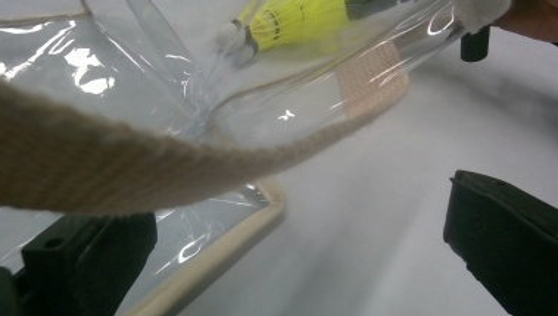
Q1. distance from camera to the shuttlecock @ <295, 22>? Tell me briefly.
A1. The shuttlecock @ <295, 22> lies at roughly 27.5 centimetres from the camera.

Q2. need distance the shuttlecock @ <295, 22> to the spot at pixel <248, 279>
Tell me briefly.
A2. A string stretched from the shuttlecock @ <295, 22> to the spot at pixel <248, 279> would measure 21.6 centimetres.

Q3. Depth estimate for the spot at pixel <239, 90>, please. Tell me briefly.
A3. The camera is separated from the spot at pixel <239, 90> by 24.4 centimetres.

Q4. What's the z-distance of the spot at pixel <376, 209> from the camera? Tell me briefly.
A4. The z-distance from the camera to the spot at pixel <376, 209> is 19.9 centimetres.

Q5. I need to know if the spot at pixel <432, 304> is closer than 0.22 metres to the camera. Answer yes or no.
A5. yes

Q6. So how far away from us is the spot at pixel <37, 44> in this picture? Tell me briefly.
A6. The estimated depth of the spot at pixel <37, 44> from the camera is 22.2 centimetres.

